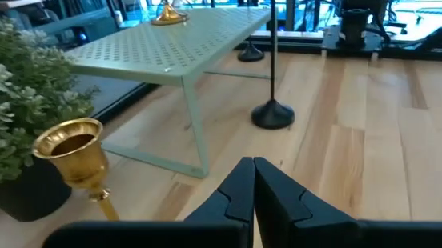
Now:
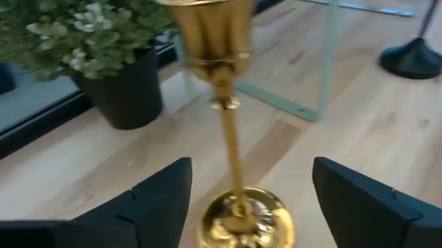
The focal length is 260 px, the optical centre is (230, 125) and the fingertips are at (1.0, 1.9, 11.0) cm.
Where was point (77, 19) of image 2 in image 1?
out of view
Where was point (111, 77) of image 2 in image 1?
[11, 180]
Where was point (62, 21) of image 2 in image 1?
out of view
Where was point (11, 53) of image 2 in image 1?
out of view
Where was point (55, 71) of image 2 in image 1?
out of view
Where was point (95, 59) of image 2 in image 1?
out of view
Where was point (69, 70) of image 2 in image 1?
out of view
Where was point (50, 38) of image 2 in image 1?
out of view
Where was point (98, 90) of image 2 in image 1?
[0, 195]
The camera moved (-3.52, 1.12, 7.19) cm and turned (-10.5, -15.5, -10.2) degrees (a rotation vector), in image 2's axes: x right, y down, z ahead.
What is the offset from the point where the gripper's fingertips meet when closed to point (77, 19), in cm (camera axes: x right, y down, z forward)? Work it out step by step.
Same point in image 1: out of view, so can't triangulate
Estimated depth ≈ 15.4 cm
Right of the camera ≈ -9.2 cm
Down from the camera ≈ -6.4 cm
From the fingertips = (right, down, depth) - fingertips = (-9.2, -6.4, 15.4) - (1.0, 1.9, 11.0) = (-10.2, -8.3, 4.4) cm
Between the fingers? no
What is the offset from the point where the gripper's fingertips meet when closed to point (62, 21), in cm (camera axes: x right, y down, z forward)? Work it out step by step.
Same point in image 1: out of view, so can't triangulate
Estimated depth ≈ 15.9 cm
Right of the camera ≈ -10.5 cm
Down from the camera ≈ -6.5 cm
From the fingertips = (right, down, depth) - fingertips = (-10.5, -6.5, 15.9) - (1.0, 1.9, 11.0) = (-11.5, -8.4, 4.9) cm
Between the fingers? no
